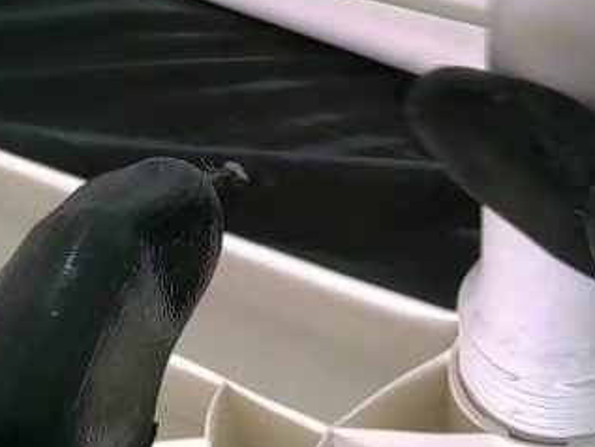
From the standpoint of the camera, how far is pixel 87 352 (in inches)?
2.59

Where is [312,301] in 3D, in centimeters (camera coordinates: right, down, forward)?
(0.5, 2.5, 25.8)

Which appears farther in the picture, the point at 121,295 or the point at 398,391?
the point at 398,391

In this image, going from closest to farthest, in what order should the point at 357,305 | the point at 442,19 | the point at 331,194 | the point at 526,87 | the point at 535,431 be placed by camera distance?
the point at 526,87 → the point at 535,431 → the point at 357,305 → the point at 331,194 → the point at 442,19

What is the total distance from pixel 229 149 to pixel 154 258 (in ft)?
0.922

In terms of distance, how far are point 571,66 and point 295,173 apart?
218 mm

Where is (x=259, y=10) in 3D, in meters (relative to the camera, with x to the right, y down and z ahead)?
(-0.023, -0.130, 0.454)

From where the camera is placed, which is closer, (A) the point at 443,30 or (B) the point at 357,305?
(B) the point at 357,305

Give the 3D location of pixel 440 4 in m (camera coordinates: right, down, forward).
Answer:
(0.079, -0.121, 0.407)

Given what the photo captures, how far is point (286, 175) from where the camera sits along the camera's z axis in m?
0.337

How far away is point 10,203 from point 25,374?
10.97 inches

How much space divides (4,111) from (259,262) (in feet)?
0.682

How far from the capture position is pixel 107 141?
1.215 ft

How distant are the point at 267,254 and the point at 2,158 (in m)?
0.131

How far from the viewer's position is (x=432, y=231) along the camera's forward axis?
11.80 inches

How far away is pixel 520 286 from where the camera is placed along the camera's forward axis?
0.568 feet

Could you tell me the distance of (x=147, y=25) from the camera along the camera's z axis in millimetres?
473

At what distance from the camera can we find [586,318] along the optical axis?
0.171 m

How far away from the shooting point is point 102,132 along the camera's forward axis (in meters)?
0.380

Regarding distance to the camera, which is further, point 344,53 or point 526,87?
point 344,53

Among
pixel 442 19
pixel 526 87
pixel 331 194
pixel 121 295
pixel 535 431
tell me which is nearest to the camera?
pixel 121 295

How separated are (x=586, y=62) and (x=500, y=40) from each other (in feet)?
0.053

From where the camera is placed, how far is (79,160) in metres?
0.359
